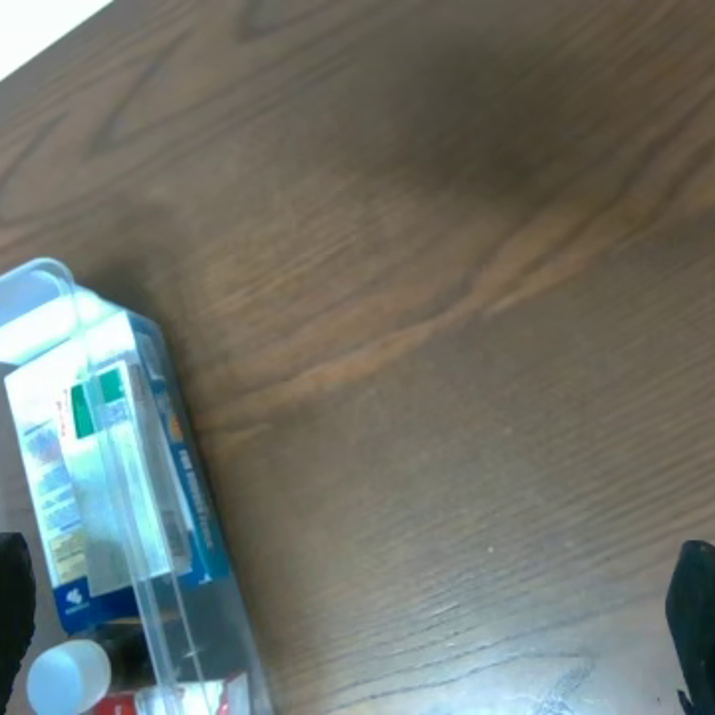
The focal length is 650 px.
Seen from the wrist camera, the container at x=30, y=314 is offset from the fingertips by 18.5 cm left.
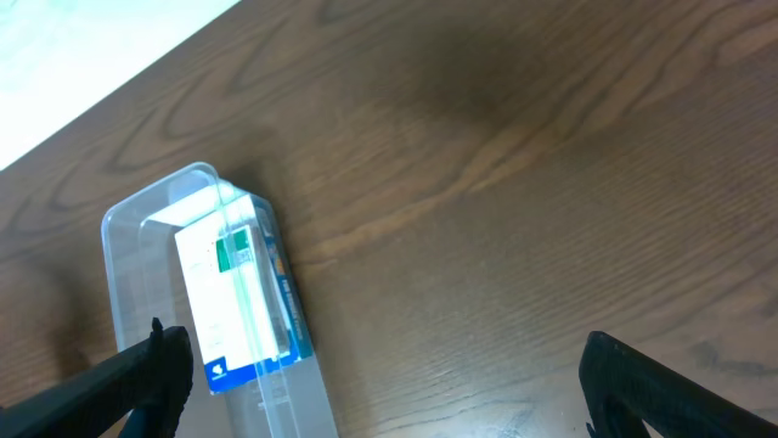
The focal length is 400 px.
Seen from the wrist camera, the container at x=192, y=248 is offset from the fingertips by 19.9 cm left.
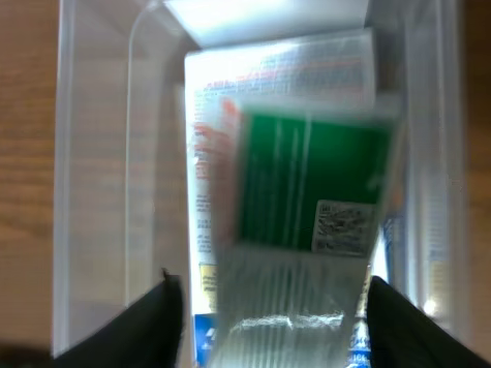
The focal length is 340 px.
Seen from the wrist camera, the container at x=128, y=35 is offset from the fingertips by 9.9 cm left.
